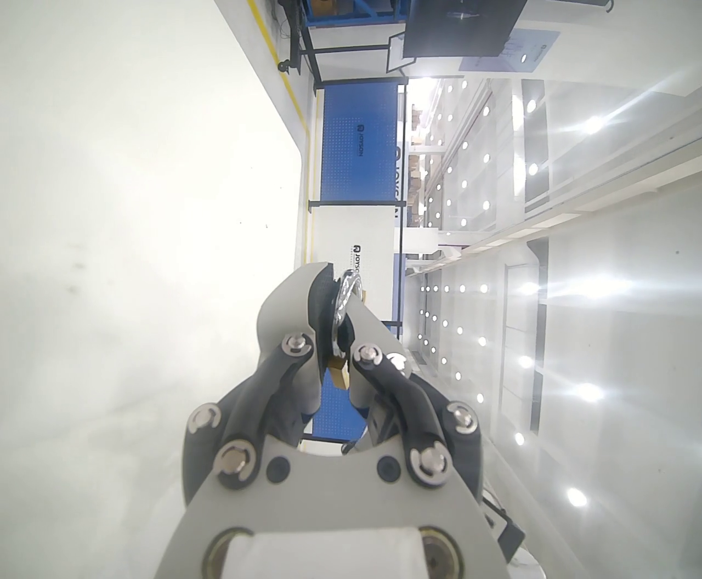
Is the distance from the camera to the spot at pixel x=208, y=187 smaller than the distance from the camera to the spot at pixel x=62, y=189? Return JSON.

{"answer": false}

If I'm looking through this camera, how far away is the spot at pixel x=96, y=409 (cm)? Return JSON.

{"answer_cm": 19.9}

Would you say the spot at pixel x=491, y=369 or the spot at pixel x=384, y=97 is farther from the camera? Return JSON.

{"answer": "spot at pixel x=491, y=369"}

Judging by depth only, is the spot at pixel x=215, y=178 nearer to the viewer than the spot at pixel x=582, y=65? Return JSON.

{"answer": true}

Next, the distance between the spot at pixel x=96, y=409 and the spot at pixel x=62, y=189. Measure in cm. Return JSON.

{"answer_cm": 16.9}

